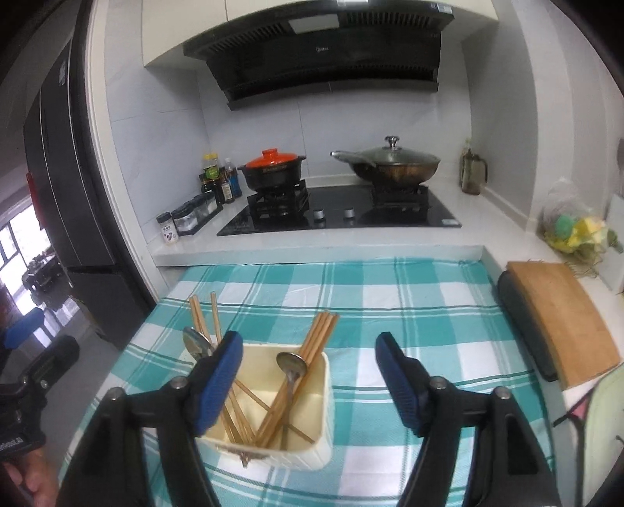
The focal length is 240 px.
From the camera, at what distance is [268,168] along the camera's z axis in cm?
70.8

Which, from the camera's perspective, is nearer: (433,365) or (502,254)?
(433,365)

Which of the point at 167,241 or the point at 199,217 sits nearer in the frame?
the point at 167,241

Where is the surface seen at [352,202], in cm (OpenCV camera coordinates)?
(15.0, -22.4, 77.6)

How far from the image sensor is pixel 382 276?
526 millimetres

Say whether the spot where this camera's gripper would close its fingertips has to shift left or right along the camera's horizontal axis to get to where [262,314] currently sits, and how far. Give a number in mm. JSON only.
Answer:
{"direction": "left", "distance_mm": 94}

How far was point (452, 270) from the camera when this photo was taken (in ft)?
1.63

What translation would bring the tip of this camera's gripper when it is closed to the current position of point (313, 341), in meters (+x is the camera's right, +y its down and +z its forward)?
(0.005, 0.040, 0.121)

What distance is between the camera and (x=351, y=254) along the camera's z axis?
0.57 meters

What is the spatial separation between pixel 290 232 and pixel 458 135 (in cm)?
85.7

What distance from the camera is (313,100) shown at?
32.55 inches

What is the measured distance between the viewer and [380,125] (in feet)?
2.76

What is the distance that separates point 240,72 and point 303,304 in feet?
2.84

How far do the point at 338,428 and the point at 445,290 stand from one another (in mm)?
355

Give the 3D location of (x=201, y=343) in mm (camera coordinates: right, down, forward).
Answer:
(-112, 78, 227)

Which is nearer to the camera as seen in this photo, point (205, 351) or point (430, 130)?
point (205, 351)

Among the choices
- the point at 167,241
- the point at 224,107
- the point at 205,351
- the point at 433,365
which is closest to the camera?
the point at 205,351

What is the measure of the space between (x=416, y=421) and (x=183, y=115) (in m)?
1.16

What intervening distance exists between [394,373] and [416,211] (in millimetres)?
680

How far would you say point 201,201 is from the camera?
2.729 feet

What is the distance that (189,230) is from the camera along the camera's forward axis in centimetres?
77.3

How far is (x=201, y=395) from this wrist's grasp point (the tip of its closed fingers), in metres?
0.07

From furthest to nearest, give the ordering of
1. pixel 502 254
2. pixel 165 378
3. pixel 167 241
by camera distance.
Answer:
pixel 167 241 > pixel 502 254 > pixel 165 378

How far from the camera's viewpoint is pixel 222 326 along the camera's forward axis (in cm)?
46.6

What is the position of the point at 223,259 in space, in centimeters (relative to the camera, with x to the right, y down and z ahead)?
(-23.9, -2.8, 64.8)

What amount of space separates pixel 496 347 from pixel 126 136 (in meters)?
1.10

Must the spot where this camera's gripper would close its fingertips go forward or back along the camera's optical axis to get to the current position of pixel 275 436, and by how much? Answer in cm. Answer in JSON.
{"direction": "forward", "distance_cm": 10.7}
